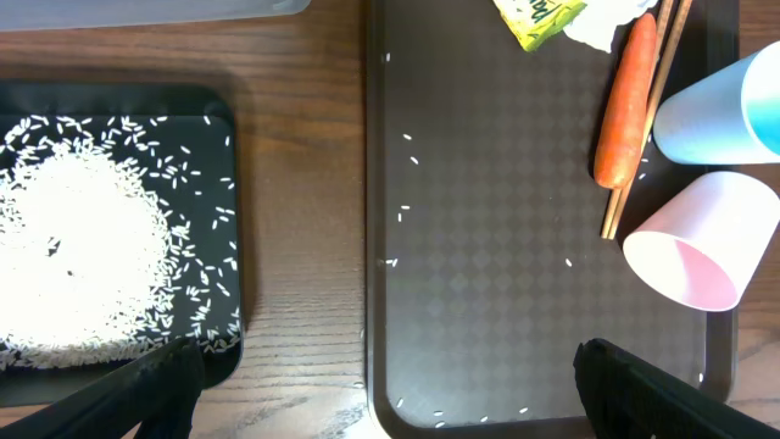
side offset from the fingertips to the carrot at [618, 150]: 17 cm right
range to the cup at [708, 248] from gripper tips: 25 cm
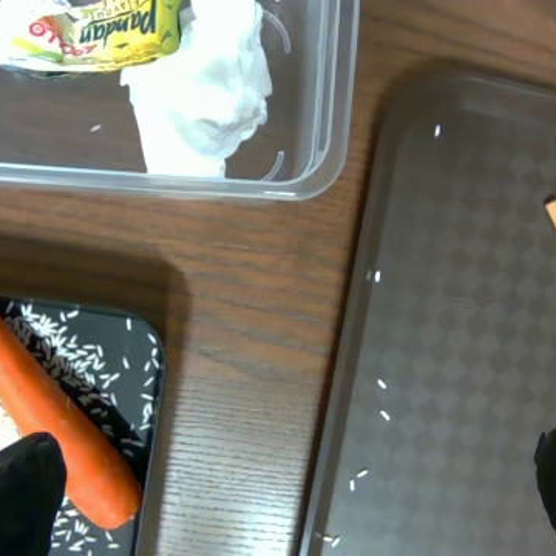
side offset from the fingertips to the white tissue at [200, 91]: 5 cm left
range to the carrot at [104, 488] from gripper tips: 19 cm
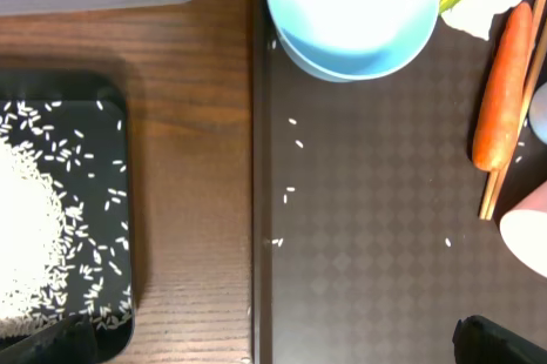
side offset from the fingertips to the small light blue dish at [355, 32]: 6 cm right
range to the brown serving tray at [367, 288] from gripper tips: 22 cm
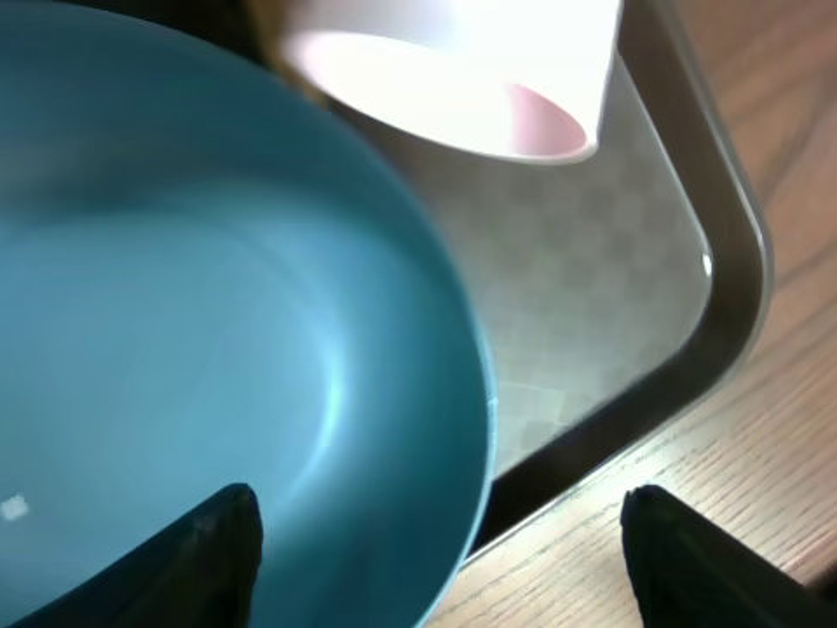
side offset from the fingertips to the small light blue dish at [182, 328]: 8 cm left
